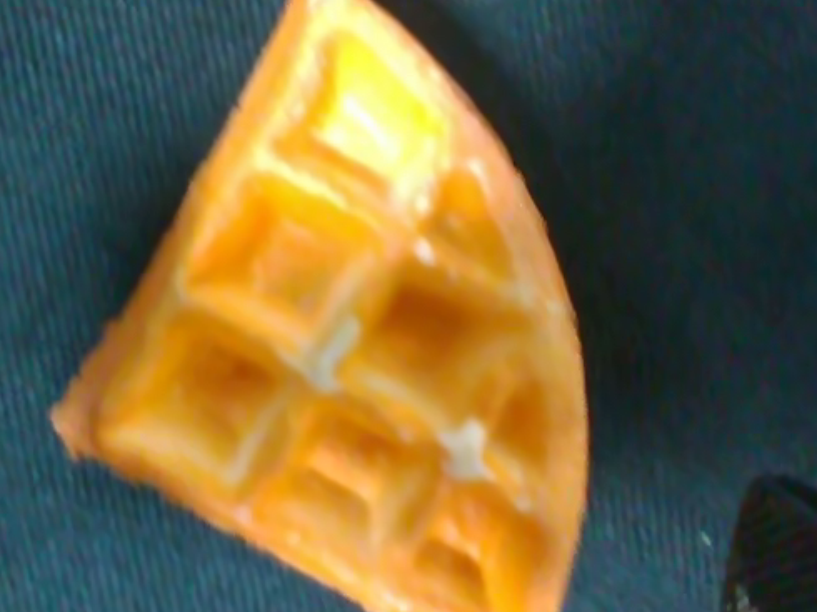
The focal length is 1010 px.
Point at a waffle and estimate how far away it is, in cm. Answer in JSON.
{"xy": [339, 362], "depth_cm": 14.8}
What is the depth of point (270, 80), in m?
0.152
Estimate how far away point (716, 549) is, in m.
0.181
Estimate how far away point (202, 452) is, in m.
0.148
